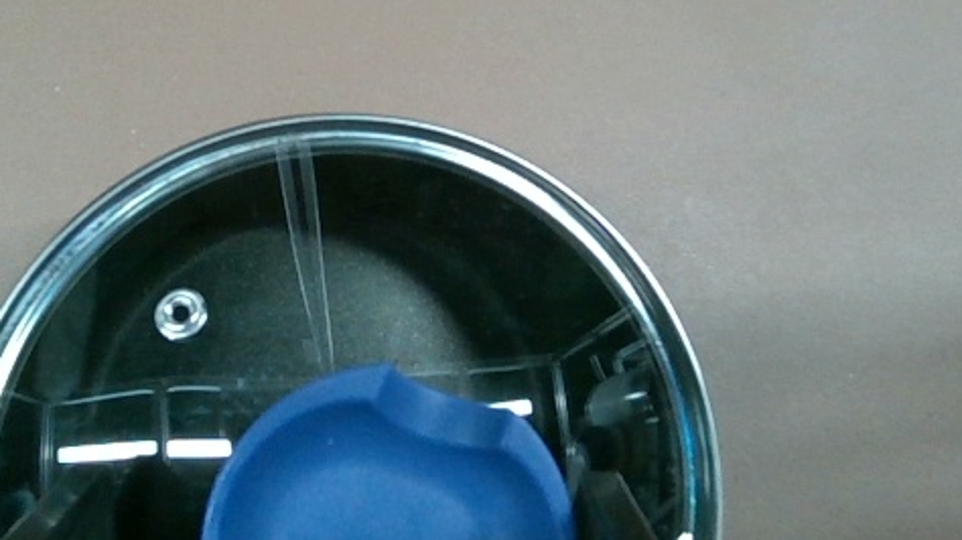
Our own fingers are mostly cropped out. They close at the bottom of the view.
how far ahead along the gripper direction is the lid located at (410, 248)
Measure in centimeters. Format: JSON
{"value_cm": 8.3}

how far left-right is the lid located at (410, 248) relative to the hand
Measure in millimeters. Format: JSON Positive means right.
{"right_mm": 15}

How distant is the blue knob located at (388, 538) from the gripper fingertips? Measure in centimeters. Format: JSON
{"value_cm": 4.0}

